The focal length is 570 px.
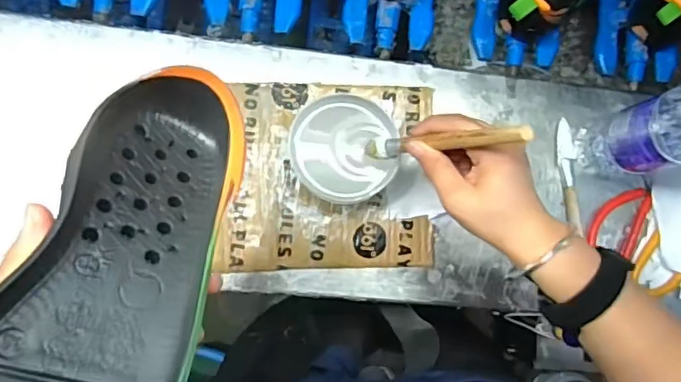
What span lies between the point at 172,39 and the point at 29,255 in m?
0.35

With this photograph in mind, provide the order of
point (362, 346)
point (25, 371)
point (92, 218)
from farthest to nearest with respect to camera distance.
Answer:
point (362, 346) > point (92, 218) > point (25, 371)

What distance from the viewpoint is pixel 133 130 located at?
0.32 m

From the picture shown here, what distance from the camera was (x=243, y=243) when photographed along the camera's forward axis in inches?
21.42

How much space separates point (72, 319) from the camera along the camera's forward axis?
27.1cm

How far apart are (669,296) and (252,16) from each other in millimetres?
532

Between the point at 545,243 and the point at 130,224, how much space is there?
0.829ft

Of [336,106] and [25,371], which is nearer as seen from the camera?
[25,371]

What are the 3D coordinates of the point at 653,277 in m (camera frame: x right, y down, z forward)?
(0.333, 0.092, 0.572)

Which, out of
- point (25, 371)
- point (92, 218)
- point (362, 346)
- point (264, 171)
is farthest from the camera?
point (264, 171)

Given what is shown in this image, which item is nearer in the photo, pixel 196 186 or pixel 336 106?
pixel 196 186

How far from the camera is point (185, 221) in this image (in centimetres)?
31.5

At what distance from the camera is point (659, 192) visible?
566mm

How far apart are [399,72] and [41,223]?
380 millimetres

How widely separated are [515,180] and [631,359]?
0.14m

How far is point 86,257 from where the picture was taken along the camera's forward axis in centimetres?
28.3

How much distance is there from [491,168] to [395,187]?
0.625 ft

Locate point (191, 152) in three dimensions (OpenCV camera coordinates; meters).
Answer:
(-0.084, -0.022, 0.337)

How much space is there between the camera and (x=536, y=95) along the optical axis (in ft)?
1.90

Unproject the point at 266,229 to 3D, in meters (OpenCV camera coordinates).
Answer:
(-0.068, 0.036, 0.545)

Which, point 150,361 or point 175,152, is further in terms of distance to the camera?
point 175,152

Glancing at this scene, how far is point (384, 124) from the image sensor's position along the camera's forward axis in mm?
507

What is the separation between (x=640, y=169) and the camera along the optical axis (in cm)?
49.3
